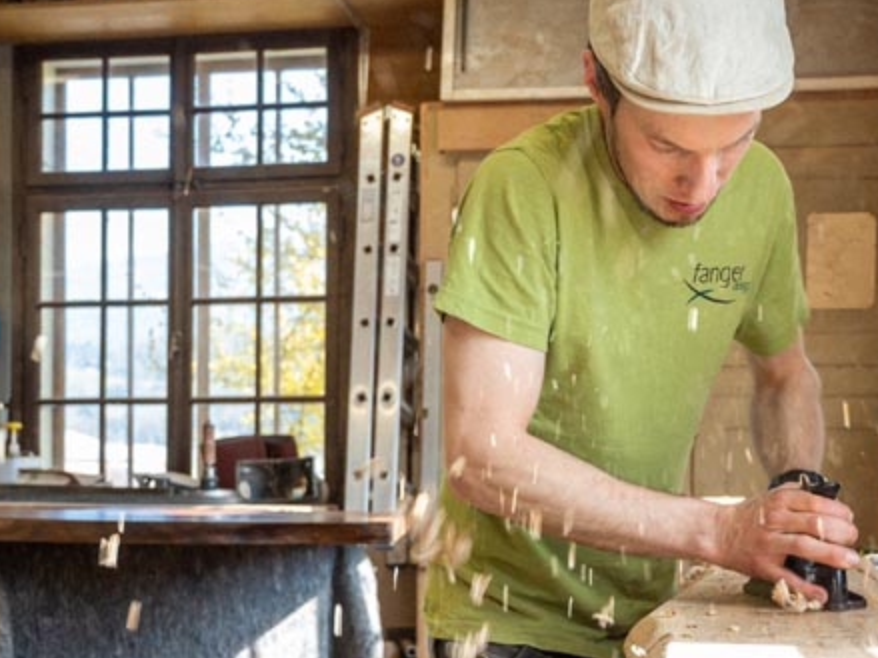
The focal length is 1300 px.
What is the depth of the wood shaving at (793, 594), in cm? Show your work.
Edge pixels: (773, 584), (822, 610)
Real size ~ 5.9 cm
Size in pixels = sqrt((822 - 773)**2 + (610 - 584)**2) = 55 px
Distance from the camera = focal length * real size / size in pixels = 1300 * 5.9 / 55 = 139.5 cm
